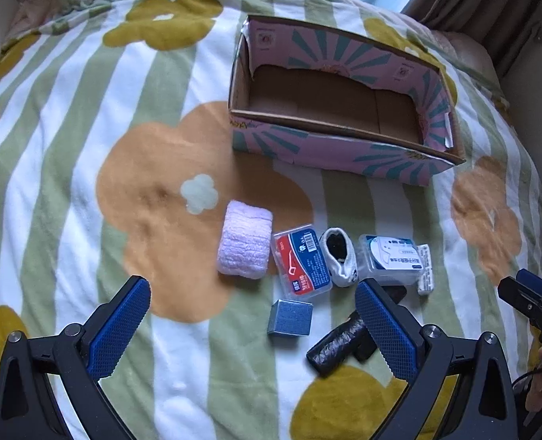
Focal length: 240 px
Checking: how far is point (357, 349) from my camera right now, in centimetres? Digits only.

23.8

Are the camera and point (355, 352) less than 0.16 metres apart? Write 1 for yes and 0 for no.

0

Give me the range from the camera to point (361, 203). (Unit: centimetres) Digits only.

31.8

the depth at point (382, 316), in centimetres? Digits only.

8.9

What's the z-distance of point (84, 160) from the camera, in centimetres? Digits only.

25.6

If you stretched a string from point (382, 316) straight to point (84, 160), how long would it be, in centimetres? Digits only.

36.5

